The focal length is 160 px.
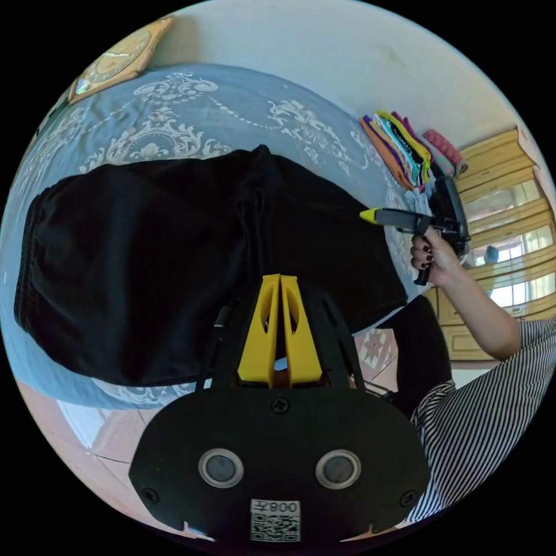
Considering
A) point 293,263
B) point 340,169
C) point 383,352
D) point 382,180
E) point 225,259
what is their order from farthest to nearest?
1. point 383,352
2. point 382,180
3. point 340,169
4. point 293,263
5. point 225,259

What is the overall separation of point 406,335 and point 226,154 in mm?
905

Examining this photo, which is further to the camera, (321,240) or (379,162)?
(379,162)

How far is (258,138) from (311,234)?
30.7 cm

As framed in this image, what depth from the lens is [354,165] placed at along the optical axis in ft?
1.706

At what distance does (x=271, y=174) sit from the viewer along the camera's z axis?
291 mm

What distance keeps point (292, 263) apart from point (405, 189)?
120.4 centimetres

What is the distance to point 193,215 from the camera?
0.209 meters

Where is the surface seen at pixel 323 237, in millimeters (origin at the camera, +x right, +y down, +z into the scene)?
(88, -98, 329)

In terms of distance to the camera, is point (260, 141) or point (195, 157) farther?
point (260, 141)

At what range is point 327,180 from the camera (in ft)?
1.218

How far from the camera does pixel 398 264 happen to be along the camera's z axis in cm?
52.5

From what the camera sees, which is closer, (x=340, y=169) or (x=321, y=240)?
(x=321, y=240)

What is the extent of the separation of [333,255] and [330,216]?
9.9 centimetres

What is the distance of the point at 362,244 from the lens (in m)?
0.393

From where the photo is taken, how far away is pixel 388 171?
2.427 feet

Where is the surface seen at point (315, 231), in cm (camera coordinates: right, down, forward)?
(7.1, -10.6, 32.2)

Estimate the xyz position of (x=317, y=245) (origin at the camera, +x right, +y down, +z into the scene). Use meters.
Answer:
(0.071, -0.077, 0.317)

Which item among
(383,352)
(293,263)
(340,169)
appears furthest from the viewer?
(383,352)

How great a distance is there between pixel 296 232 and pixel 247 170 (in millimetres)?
158

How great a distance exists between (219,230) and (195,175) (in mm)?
113

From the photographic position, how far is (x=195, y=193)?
215 millimetres

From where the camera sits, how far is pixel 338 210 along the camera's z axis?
0.369 meters
